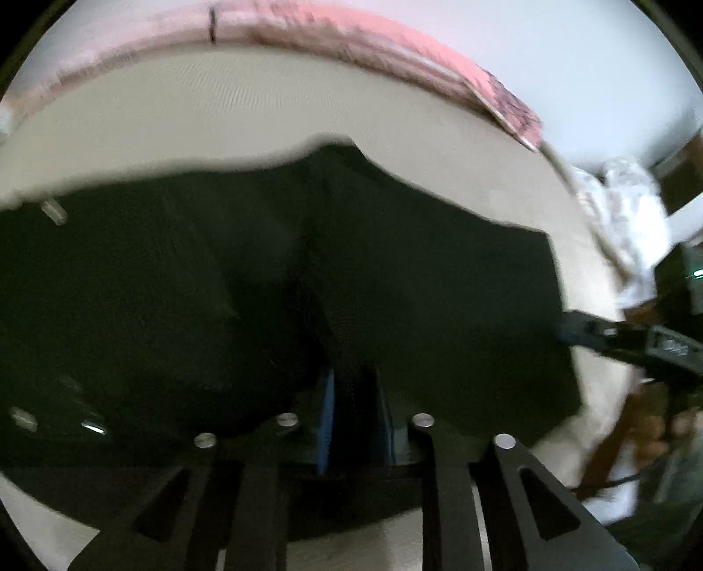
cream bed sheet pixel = 175,114
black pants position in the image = 307,272
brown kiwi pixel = can't see any brown kiwi
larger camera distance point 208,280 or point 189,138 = point 189,138
